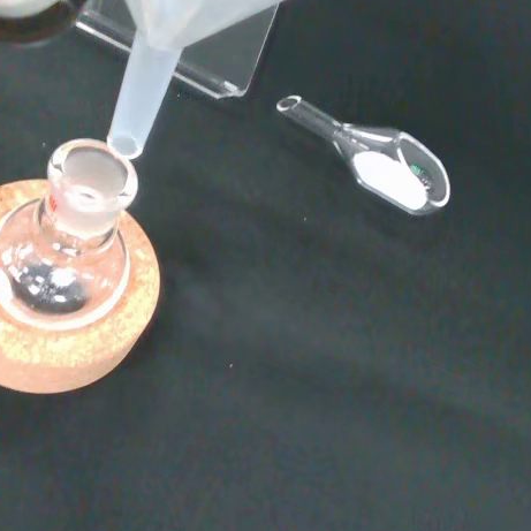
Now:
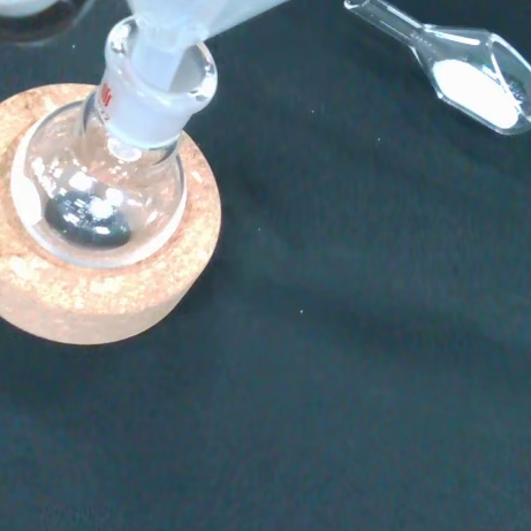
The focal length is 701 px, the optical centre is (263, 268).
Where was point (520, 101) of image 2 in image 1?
[427, 187]
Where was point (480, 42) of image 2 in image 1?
[390, 139]
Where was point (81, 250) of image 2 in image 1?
[40, 315]
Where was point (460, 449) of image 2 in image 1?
[364, 484]
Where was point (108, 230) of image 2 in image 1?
[65, 299]
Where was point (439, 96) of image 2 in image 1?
[359, 182]
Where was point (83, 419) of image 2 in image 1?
[39, 456]
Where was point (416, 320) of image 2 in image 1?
[330, 373]
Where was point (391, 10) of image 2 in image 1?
[315, 112]
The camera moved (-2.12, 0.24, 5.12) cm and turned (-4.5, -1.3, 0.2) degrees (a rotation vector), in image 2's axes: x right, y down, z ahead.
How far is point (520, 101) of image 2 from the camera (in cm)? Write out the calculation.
Match in image 1: (427, 187)
Lens distortion: small
Corrected for the turn = (427, 187) rotated by (4.5, 1.3, -0.2) degrees = (446, 129)
Disparity in x = 446 - 520 = -74 px
Pixels from centre = 446 - 263 = 183 px
Depth = (focal length * move right - pixels from centre * move ahead) / disparity = (701 * (-2.12) - 183 * 5.12) / (-74) = (-1486.12 - 936.96) / (-74) = -2423.08 / (-74) = 32.7 cm
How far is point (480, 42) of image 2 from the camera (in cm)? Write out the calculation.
Match in image 1: (390, 139)
Lens distortion: small
Corrected for the turn = (390, 139) rotated by (4.5, 1.3, -0.2) degrees = (408, 80)
Disparity in x = 408 - 480 = -72 px
Pixels from centre = 408 - 263 = 145 px
Depth = (focal length * move right - pixels from centre * move ahead) / disparity = (701 * (-2.12) - 145 * 5.12) / (-72) = (-1486.12 - 742.4) / (-72) = -2228.52 / (-72) = 31.0 cm
